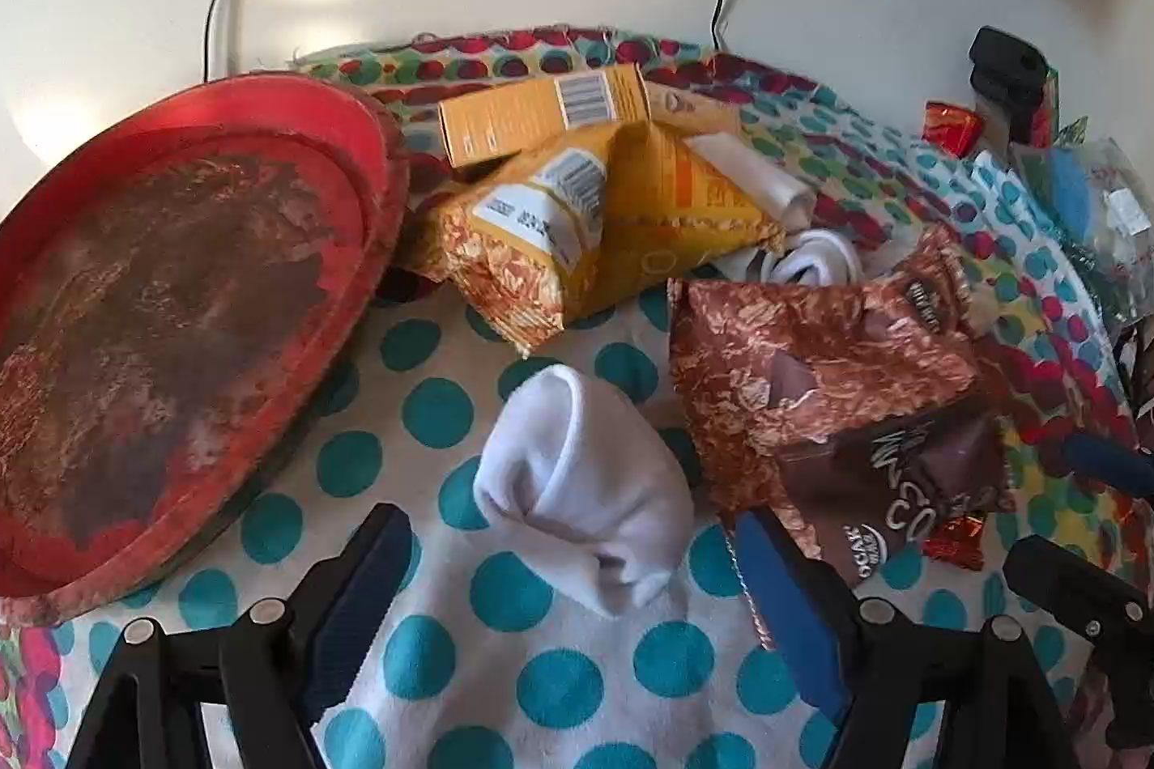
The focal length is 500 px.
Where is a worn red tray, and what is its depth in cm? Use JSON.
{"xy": [159, 338], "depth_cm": 16.1}
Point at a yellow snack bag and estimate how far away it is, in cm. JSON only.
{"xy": [540, 233], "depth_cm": 12.9}
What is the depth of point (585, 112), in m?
0.184
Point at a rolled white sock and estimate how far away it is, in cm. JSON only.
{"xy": [580, 483], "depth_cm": 10.5}
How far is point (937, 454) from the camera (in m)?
0.117
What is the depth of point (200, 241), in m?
0.193
